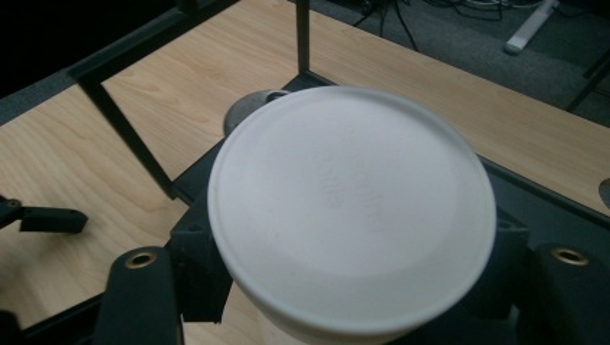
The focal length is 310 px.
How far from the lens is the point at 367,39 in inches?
16.39

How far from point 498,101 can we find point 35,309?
472 mm

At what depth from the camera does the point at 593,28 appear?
5.109ft

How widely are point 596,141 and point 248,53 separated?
15.67 inches

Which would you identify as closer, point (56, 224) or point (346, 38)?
point (56, 224)

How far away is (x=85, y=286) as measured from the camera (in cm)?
23.8

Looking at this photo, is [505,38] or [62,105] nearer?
[62,105]

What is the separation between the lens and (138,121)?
0.34 meters

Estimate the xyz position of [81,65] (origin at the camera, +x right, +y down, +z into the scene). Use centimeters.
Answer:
(-12.4, -6.1, 17.3)

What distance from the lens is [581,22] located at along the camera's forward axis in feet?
5.20

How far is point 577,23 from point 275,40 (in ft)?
6.35

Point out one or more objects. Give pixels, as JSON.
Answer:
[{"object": "white lid", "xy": [353, 209]}]

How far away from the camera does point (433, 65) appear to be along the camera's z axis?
38.6 cm

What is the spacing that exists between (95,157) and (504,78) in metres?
1.56

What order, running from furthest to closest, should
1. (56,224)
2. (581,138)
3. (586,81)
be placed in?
(586,81) → (581,138) → (56,224)

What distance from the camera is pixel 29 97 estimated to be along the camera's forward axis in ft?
3.10

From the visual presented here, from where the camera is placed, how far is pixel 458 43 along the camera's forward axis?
4.925ft

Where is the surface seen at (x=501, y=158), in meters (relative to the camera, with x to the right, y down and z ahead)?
(0.194, -0.015, 0.305)
